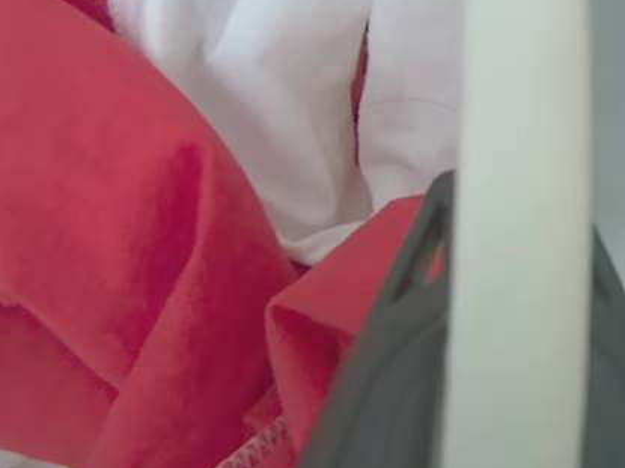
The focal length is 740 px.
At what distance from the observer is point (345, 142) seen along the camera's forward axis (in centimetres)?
16.7

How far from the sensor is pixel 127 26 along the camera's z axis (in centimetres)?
16.2

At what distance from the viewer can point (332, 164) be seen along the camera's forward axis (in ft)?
0.543

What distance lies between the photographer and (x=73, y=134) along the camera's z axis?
15.3 cm

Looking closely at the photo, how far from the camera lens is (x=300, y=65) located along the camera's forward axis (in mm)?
155

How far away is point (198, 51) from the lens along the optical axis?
157 millimetres
